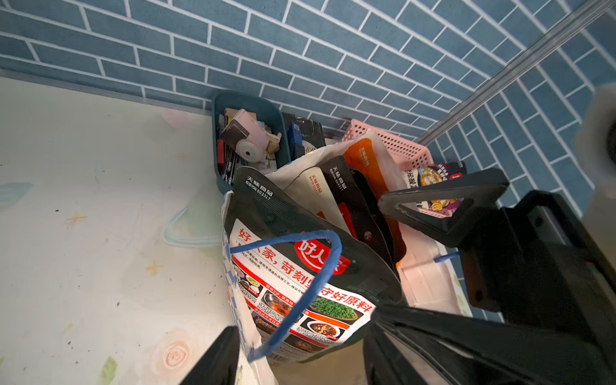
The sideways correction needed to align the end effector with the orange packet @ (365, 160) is 8.0 cm right.
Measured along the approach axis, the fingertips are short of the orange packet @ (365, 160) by 20.1 cm.
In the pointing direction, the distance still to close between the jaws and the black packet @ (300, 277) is 8.7 cm.
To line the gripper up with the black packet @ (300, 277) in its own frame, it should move 0.1 cm left and 5.7 cm down.
